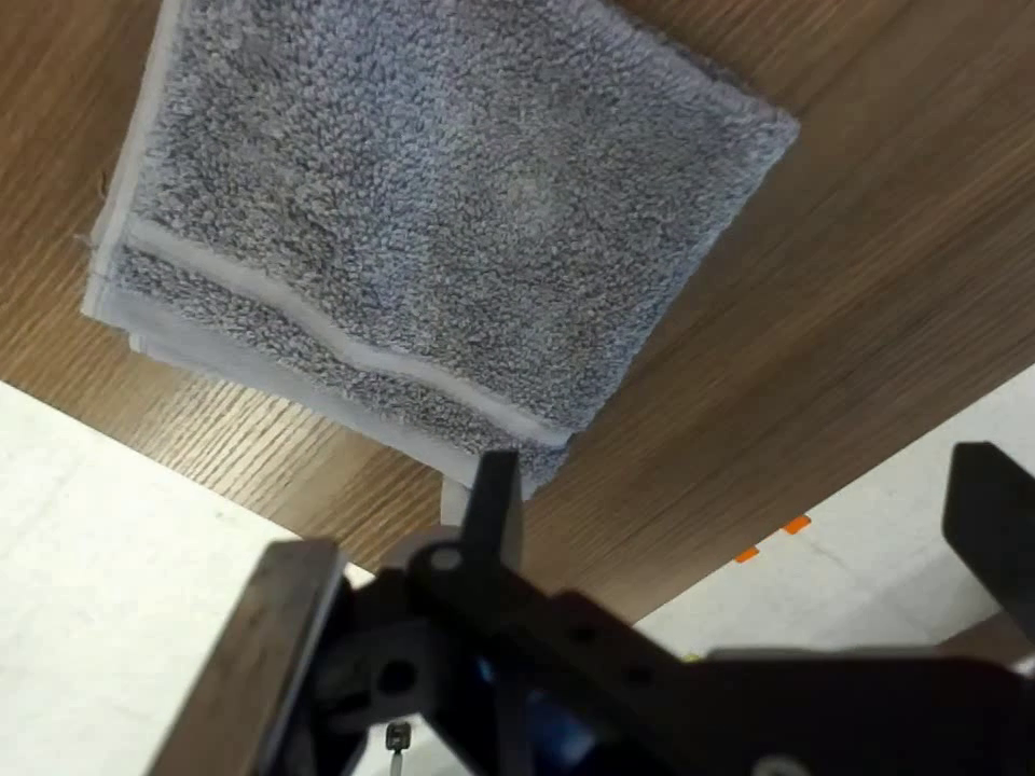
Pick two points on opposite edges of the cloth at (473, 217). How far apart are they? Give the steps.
Physical span ≈ 16.0 cm
Edges: (144, 83), (671, 299)
Span in the image = √((671 - 144)² + (299 - 83)²) = 570 px
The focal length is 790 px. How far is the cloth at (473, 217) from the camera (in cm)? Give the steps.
Depth = focal length · physical span / span in the image = 790 · 16.0 / 570 = 22.2 cm
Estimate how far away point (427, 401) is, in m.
0.272
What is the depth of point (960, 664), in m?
0.096
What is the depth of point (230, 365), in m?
0.257
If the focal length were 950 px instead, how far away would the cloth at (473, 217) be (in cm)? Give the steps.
Depth = focal length · physical span / span in the image = 950 · 16.0 / 570 = 26.7 cm
